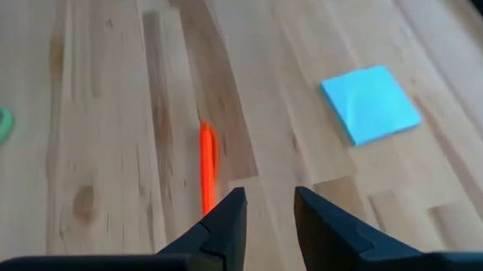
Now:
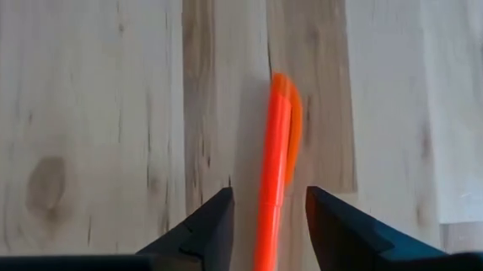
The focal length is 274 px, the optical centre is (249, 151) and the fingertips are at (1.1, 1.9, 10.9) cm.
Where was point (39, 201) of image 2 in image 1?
[79, 211]
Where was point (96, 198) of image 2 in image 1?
[111, 203]
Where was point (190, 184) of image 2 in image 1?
[162, 186]
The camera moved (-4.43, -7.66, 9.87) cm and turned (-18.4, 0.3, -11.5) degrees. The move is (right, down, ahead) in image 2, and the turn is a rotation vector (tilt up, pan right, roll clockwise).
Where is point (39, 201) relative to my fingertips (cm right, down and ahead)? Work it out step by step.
Match in image 1: (79, 211)
Lens distortion: small
Without the rotation = (79, 211) rotated by (18.4, -0.3, 11.5) degrees = (77, 87)
Shift in y = 87 - 201 = -114 px
Pixels from centre = 87 - 151 = -64 px
Depth = (focal length * move down - pixels from centre * move ahead) / shift = (274 * (-7.66) - (-64) * 9.87) / (-114) = (-2098.84 - (-631.68)) / (-114) = -1467.16 / (-114) = 12.9 cm
Right of the camera = (x - centre x) * depth / focal length = (39 - 249) * 12.9 / 274 = -9.9 cm
Down from the camera = (y - centre y) * depth / focal length = (201 - 151) * 12.9 / 274 = 2.4 cm
From the fingertips = (right, down, depth) - fingertips = (-9.9, 2.4, 12.9) - (1.1, 1.9, 10.9) = (-11.0, 0.5, 2.0) cm
Between the fingers? no
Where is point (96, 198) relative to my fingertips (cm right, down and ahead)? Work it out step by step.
Match in image 1: (111, 203)
Lens distortion: small
Without the rotation = (111, 203) rotated by (18.4, -0.3, 11.5) degrees = (109, 86)
Shift in y = 86 - 198 = -112 px
Pixels from centre = 86 - 151 = -65 px
Depth = (focal length * move down - pixels from centre * move ahead) / shift = (274 * (-7.66) - (-65) * 9.87) / (-112) = (-2098.84 - (-641.55)) / (-112) = -1457.29 / (-112) = 13.0 cm
Right of the camera = (x - centre x) * depth / focal length = (96 - 249) * 13.0 / 274 = -7.3 cm
Down from the camera = (y - centre y) * depth / focal length = (198 - 151) * 13.0 / 274 = 2.2 cm
From the fingertips = (right, down, depth) - fingertips = (-7.3, 2.2, 13.0) - (1.1, 1.9, 10.9) = (-8.4, 0.3, 2.1) cm
Between the fingers? no
